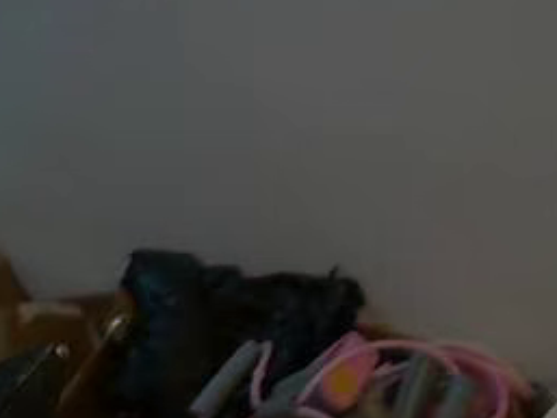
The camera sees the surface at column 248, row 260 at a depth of 96.9 centimeters.
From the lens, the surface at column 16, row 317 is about 105.2 centimeters away.
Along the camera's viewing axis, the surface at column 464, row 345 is 86.9 centimeters out.
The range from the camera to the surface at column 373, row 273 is 89.0 centimeters.
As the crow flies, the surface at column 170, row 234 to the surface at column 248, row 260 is 10.6 centimeters.
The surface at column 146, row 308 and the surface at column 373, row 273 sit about 23.4 centimeters from each other.
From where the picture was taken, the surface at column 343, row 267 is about 90.5 centimeters away.
